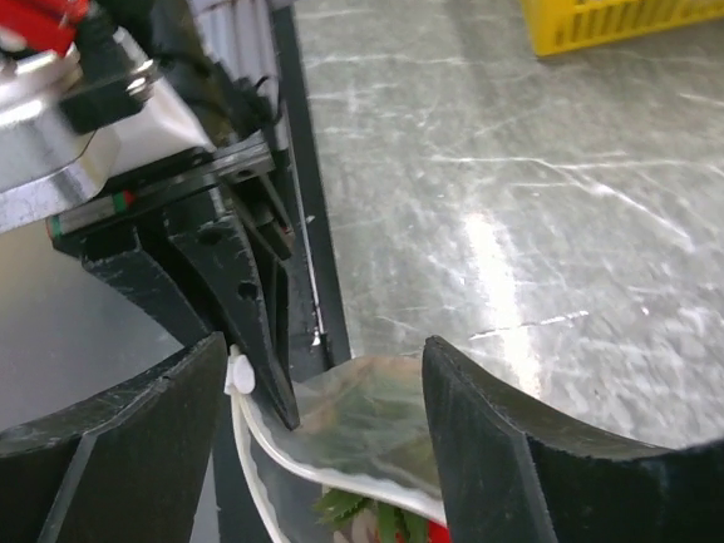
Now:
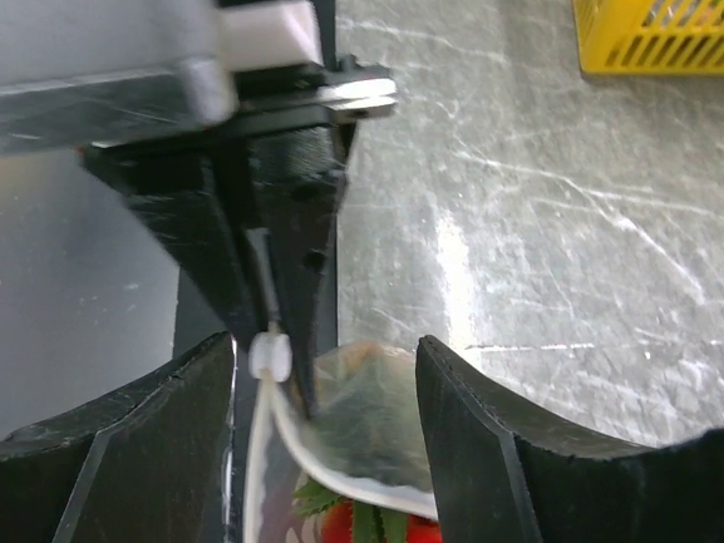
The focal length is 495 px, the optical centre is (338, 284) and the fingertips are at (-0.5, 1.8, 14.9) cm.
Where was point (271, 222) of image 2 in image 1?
[196, 264]
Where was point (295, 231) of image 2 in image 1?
[221, 268]
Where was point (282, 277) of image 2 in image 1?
[226, 308]
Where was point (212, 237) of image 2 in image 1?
[160, 284]
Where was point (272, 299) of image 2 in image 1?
[235, 327]
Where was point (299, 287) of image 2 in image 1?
[243, 314]
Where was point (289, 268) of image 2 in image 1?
[229, 300]
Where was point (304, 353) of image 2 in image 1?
[266, 369]
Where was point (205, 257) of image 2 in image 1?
[163, 302]
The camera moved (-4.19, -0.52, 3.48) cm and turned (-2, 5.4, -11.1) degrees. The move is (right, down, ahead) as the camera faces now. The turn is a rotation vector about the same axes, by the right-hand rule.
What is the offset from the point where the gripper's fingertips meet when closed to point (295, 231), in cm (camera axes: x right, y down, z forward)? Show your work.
Same point in image 1: (221, 268)
Lens distortion: small
With the camera's turn undone = (221, 268) rotated by (2, -5.4, 11.1) degrees = (178, 223)
Disparity in x = 178 - 295 = -117 px
Pixels from centre = 178 - 338 = -160 px
Depth = (focal length * move right - pixels from centre * move ahead) / disparity = (495 * (-4.19) - (-160) * 3.48) / (-117) = (-2074.05 - (-556.8)) / (-117) = -1517.25 / (-117) = 13.0 cm
Right of the camera = (x - centre x) * depth / focal length = (295 - 338) * 13.0 / 495 = -1.1 cm
Down from the camera = (y - centre y) * depth / focal length = (231 - 284) * 13.0 / 495 = -1.4 cm
Offset = (right, down, depth) - fingertips = (-1.1, -1.4, 13.0) - (-0.5, 1.8, 14.9) = (-0.6, -3.2, -1.9) cm
Is that point where the fingertips would close? no
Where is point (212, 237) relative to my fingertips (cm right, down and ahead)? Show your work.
Same point in image 1: (160, 284)
Lens distortion: small
With the camera's turn undone = (160, 284) rotated by (2, -5.4, 11.1) degrees = (110, 226)
Disparity in x = 110 - 212 = -102 px
Pixels from centre = 110 - 338 = -228 px
Depth = (focal length * move right - pixels from centre * move ahead) / disparity = (495 * (-4.19) - (-228) * 3.48) / (-102) = (-2074.05 - (-793.44)) / (-102) = -1280.61 / (-102) = 12.6 cm
Right of the camera = (x - centre x) * depth / focal length = (212 - 338) * 12.6 / 495 = -3.2 cm
Down from the camera = (y - centre y) * depth / focal length = (237 - 284) * 12.6 / 495 = -1.2 cm
Offset = (right, down, depth) - fingertips = (-3.2, -1.2, 12.6) - (-0.5, 1.8, 14.9) = (-2.7, -3.0, -2.3) cm
Is that point where the fingertips would close? no
